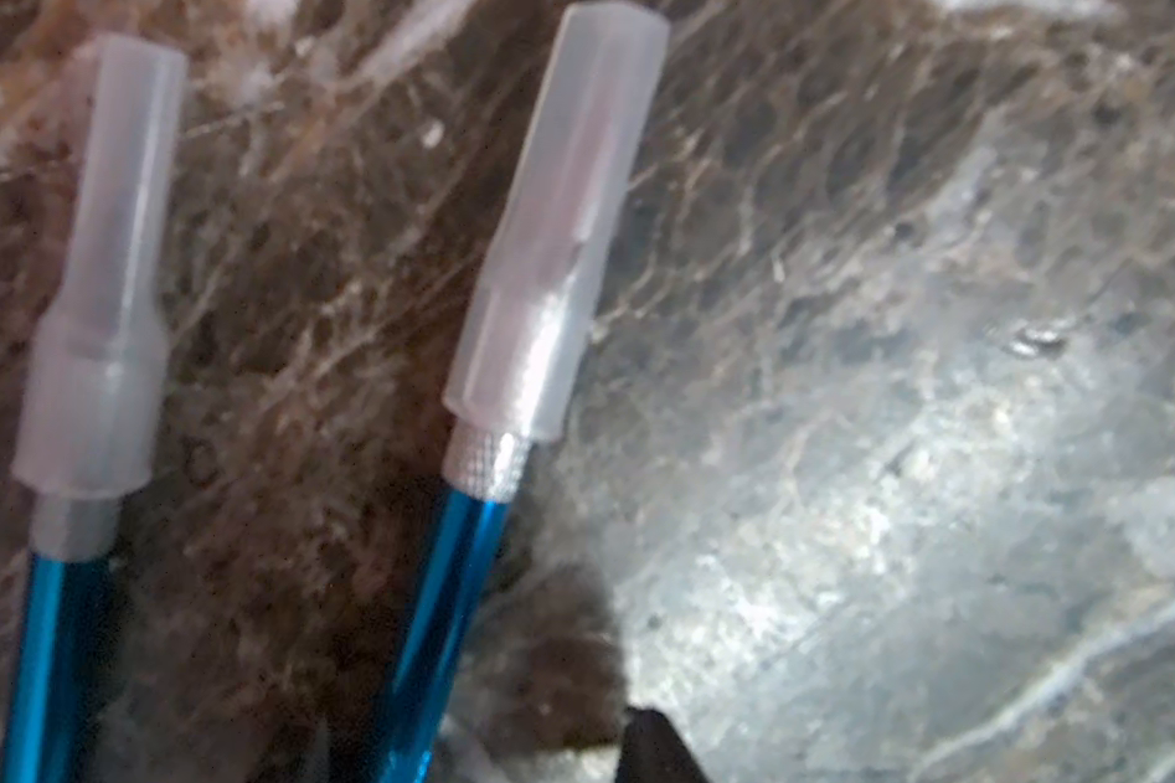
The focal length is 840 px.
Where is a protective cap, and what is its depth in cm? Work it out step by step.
Pixel: (539, 282)
Opposite edges: (507, 202), (613, 232)
Size in pixels = √((613 - 507)² + (232 - 202)²) = 110 px
Actual size ≈ 1.2 cm
Depth = focal length × actual size / size in pixels = 840 × 1.2 / 110 = 9.2 cm
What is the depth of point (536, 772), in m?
0.102
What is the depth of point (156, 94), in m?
0.082
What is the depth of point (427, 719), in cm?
9.3
